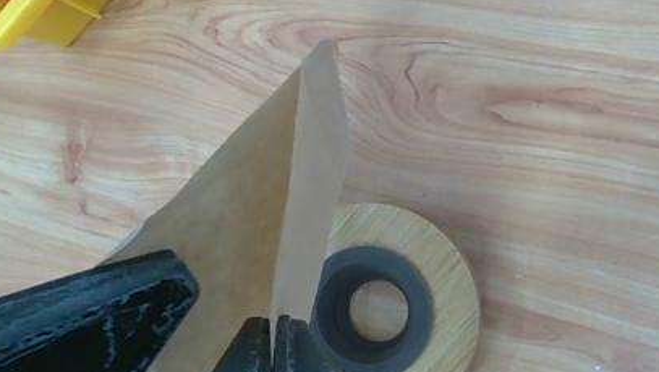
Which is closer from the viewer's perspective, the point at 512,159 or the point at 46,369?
the point at 46,369

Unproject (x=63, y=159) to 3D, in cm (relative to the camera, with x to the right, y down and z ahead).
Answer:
(-16.1, -1.6, 41.1)

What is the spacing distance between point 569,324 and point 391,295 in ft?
0.260

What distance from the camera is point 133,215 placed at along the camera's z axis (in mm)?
390

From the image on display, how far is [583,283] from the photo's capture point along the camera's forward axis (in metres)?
0.307

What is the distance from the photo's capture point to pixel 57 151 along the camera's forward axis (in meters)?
0.414

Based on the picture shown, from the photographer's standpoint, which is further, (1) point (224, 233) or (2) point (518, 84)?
(2) point (518, 84)

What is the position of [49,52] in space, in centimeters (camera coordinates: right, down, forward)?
(-17.3, -8.2, 42.4)

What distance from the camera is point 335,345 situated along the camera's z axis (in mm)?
317

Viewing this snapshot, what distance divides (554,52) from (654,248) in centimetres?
9.5

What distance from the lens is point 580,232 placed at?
1.017 ft

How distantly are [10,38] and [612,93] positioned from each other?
29.6 cm

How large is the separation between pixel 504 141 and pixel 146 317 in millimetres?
244

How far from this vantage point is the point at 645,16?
1.025 ft

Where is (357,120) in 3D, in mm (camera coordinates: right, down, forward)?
(13, -32, 351)

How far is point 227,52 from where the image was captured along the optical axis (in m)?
0.381

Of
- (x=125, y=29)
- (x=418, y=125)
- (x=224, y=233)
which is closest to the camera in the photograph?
(x=224, y=233)

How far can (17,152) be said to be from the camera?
42.5 centimetres

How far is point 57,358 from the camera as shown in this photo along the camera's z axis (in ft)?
0.313

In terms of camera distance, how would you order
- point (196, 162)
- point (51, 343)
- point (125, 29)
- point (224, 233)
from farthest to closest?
point (125, 29) → point (196, 162) → point (224, 233) → point (51, 343)

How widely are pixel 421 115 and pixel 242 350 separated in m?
0.239

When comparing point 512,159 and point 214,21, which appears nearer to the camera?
point 512,159

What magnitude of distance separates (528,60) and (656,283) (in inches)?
4.40
